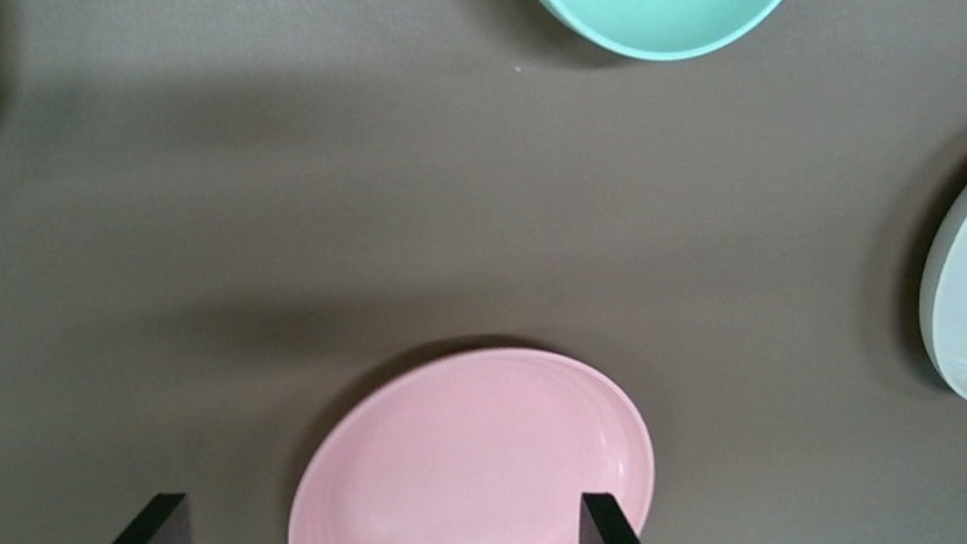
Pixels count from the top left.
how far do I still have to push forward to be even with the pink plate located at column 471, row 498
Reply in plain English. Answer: To be level with the pink plate located at column 471, row 498, the gripper must still advance 19.1 centimeters.
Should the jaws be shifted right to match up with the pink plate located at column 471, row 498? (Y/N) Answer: Y
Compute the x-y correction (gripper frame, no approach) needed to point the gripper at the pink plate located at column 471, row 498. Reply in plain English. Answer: Aligning the claw with the pink plate located at column 471, row 498 in the end effector's frame takes 3.4 centimeters to the right and 8.7 centimeters down.
